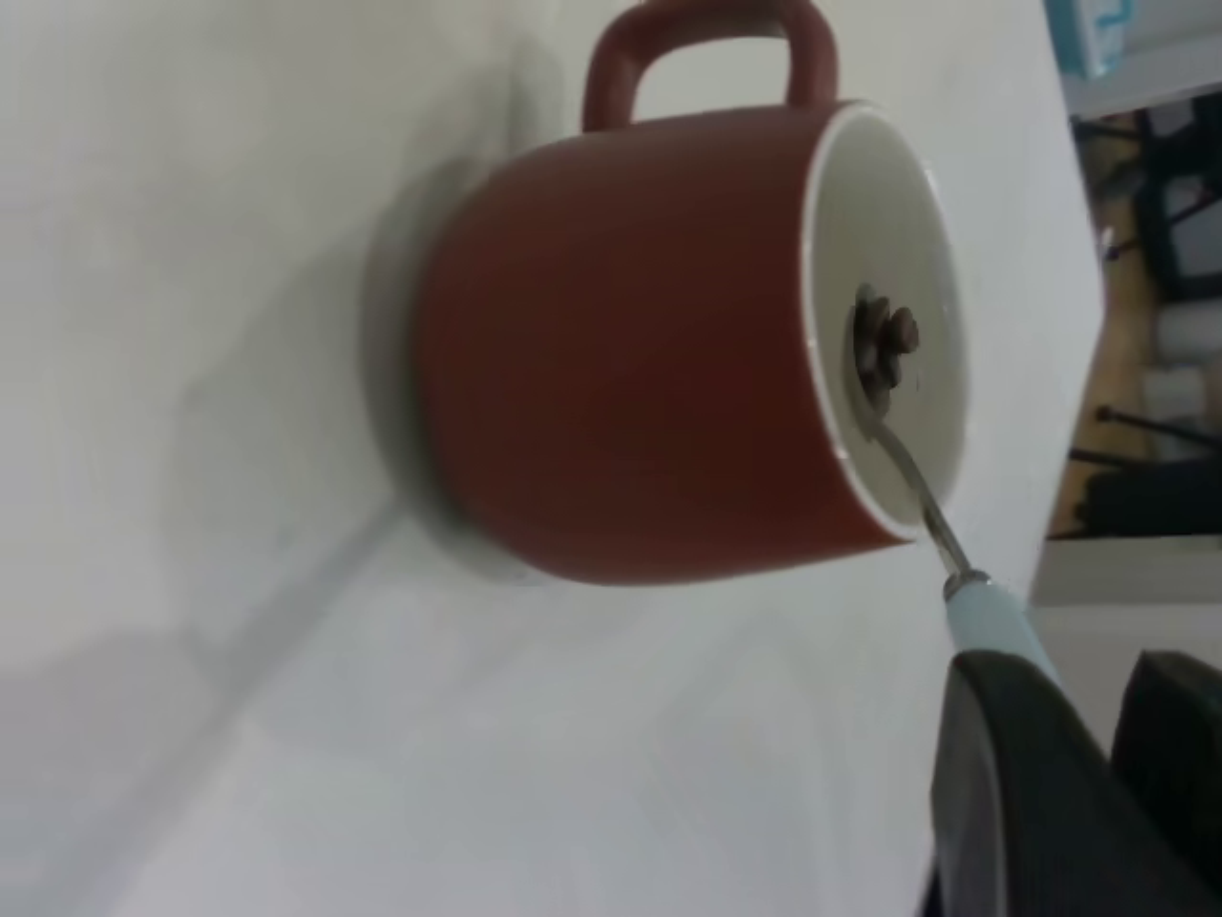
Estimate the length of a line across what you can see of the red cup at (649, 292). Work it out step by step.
True size ≈ 11.2 cm
Endpoints: (416, 324), (948, 253)
Size in the image = sqrt((948 - 416)^2 + (324 - 253)^2) = 537 px
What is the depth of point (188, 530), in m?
0.198
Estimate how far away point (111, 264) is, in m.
0.189
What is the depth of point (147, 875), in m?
0.188
